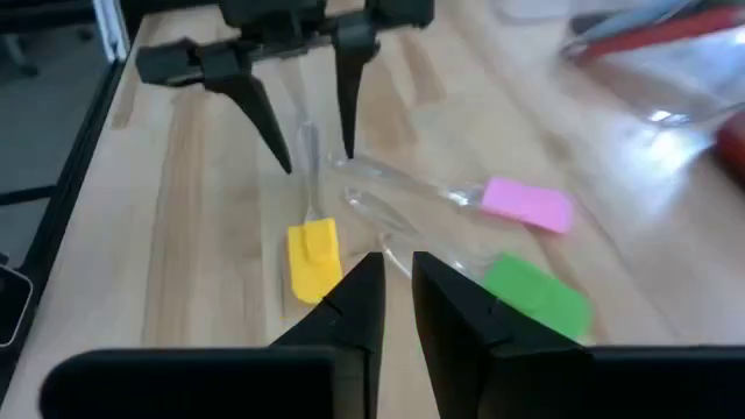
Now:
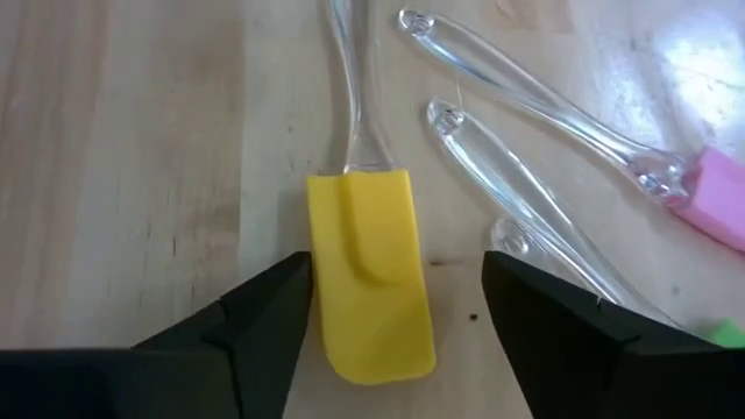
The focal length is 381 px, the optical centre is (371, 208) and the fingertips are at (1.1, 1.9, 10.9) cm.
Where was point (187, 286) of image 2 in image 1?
[243, 278]
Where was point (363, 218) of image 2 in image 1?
[313, 237]
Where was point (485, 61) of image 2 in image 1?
[373, 166]
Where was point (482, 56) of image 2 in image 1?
[371, 165]
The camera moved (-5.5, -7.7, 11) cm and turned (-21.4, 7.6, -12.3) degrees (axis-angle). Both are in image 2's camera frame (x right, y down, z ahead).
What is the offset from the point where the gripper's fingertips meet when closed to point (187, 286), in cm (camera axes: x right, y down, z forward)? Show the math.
In image 1: (243, 278)
Lens distortion: small
Without the rotation = (243, 278) rotated by (21.4, -7.6, 12.3) degrees = (184, 98)
Disparity in y = 98 - 286 = -188 px
Pixels from centre = 98 - 208 = -110 px
Depth = (focal length * move down - pixels from centre * move ahead) / disparity = (381 * (-7.7) - (-110) * 11) / (-188) = (-2933.7 - (-1210)) / (-188) = -1723.7 / (-188) = 9.2 cm
Right of the camera = (x - centre x) * depth / focal length = (187 - 371) * 9.2 / 381 = -4.4 cm
Down from the camera = (y - centre y) * depth / focal length = (286 - 208) * 9.2 / 381 = 1.9 cm
From the fingertips = (right, down, depth) - fingertips = (-4.4, 1.9, 9.2) - (1.1, 1.9, 10.9) = (-5.5, 0.0, -1.7) cm
Is that point where the fingertips would close? no
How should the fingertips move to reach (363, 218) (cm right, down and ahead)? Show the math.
In image 1: (313, 237)
Lens distortion: small
Without the rotation = (313, 237) rotated by (21.4, -7.6, 12.3) degrees = (266, 70)
Disparity in y = 70 - 218 = -148 px
Pixels from centre = 70 - 208 = -138 px
Depth = (focal length * move down - pixels from centre * move ahead) / disparity = (381 * (-7.7) - (-138) * 11) / (-148) = (-2933.7 - (-1518)) / (-148) = -1415.7 / (-148) = 9.6 cm
Right of the camera = (x - centre x) * depth / focal length = (363 - 371) * 9.6 / 381 = -0.2 cm
Down from the camera = (y - centre y) * depth / focal length = (218 - 208) * 9.6 / 381 = 0.3 cm
From the fingertips = (right, down, depth) - fingertips = (-0.2, 0.3, 9.6) - (1.1, 1.9, 10.9) = (-1.3, -1.6, -1.3) cm
Is that point where the fingertips would close? no
